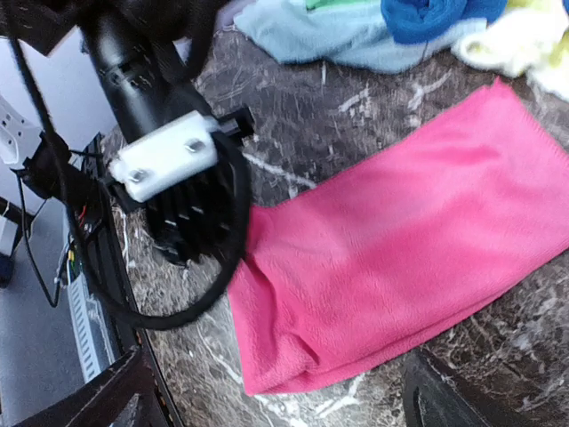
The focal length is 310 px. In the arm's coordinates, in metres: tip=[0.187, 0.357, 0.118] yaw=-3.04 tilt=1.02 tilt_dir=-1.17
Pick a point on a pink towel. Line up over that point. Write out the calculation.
Pink towel: at (380, 258)
Going straight down, the gripper lands at: (347, 366)
Gap right in the image ≈ 0.029 m
Gap up in the image ≈ 0.067 m
Image right, in the arm's axes = (cos(yaw), sin(yaw)) = (cos(-3.04), sin(-3.04)) = (-0.995, -0.101)
Image up, in the arm's axes = (-sin(yaw), cos(yaw)) = (0.101, -0.995)
Move = gap right * image right + gap up * image up = 0.029 * (-0.995, -0.101) + 0.067 * (0.101, -0.995) = (-0.022, -0.070) m
New position = tip + move = (0.187, 0.357) + (-0.022, -0.070) = (0.165, 0.287) m
Length of the move = sqrt((-0.022)^2 + (-0.070)^2) = 0.073 m
Lined up before the move (within 0.02 m)? 0.073 >= 0.02, so no
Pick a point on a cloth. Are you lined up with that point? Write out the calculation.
Cloth: at (350, 36)
Going straight down, the gripper lands at: (347, 366)
Gap right in the image ≈ 0.053 m
Gap up in the image ≈ 0.311 m
Image right, in the arm's axes = (cos(yaw), sin(yaw)) = (cos(-3.04), sin(-3.04)) = (-0.995, -0.101)
Image up, in the arm's axes = (-sin(yaw), cos(yaw)) = (0.101, -0.995)
Move = gap right * image right + gap up * image up = 0.053 * (-0.995, -0.101) + 0.311 * (0.101, -0.995) = (-0.021, -0.315) m
New position = tip + move = (0.187, 0.357) + (-0.021, -0.315) = (0.166, 0.042) m
Length of the move = sqrt((-0.021)^2 + (-0.315)^2) = 0.316 m
Lined up (within 0.02 m)? 0.316 >= 0.02, so no
